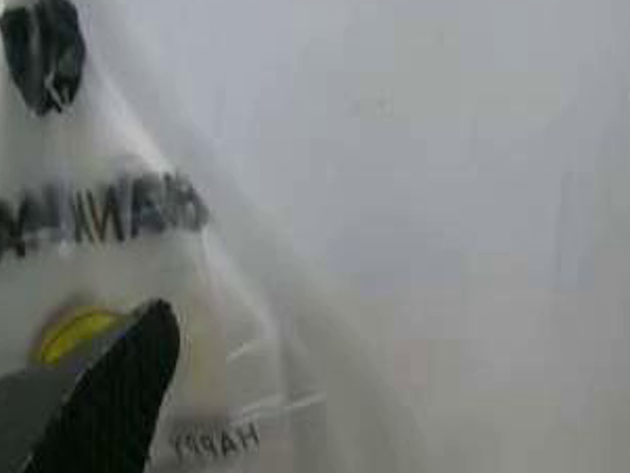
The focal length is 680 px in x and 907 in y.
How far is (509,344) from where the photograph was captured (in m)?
0.577

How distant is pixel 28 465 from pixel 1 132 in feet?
1.544

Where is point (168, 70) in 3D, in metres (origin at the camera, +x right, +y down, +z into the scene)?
(-0.105, -0.090, 0.523)

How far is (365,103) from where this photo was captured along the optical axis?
0.530 m

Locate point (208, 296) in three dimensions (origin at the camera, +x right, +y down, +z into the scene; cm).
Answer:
(-7.5, 3.3, 50.4)

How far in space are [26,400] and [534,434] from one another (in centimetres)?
57.0

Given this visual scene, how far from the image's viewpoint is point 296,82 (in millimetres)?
526

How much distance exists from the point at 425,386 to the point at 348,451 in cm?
8.1

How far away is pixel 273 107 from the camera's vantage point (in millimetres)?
529

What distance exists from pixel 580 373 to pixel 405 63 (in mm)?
261

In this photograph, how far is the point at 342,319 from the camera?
567 mm

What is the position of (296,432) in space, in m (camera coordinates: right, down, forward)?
(-0.013, 0.112, 0.518)

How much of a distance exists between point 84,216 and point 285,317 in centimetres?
16.2

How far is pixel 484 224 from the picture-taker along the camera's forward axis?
553mm

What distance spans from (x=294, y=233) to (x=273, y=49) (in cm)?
10.7

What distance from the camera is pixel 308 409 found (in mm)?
519

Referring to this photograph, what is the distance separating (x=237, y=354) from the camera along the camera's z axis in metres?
0.508

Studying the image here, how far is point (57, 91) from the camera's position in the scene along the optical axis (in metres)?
0.489
